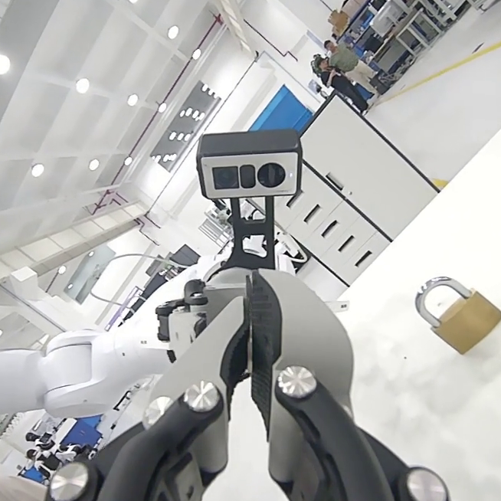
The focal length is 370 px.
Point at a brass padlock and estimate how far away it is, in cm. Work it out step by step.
Location: (470, 318)
Opposite edges: (436, 334), (472, 290)
Apparent size = sqrt((472 - 436)^2 + (334 - 290)^2) = 57 px
Physical size ≈ 4.1 cm
Distance = focal length * physical size / apparent size = 370 * 4.1 / 57 = 26.6 cm
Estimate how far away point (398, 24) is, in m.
4.732
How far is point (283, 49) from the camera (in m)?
5.751
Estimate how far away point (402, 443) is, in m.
0.279
